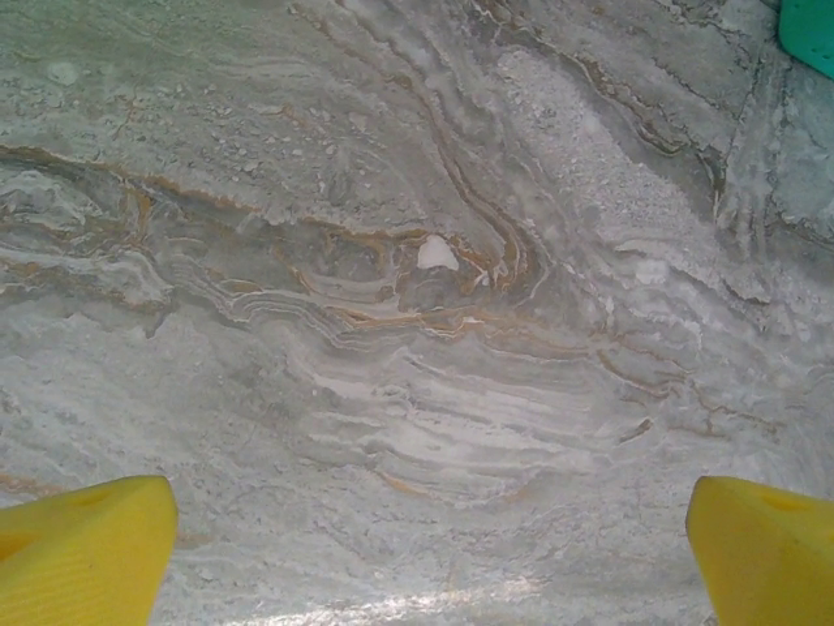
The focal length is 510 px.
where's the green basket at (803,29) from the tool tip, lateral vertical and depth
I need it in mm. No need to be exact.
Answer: right 245, up 97, forward 315
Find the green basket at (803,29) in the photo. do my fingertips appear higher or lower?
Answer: lower
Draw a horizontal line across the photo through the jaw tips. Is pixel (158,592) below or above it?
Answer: below
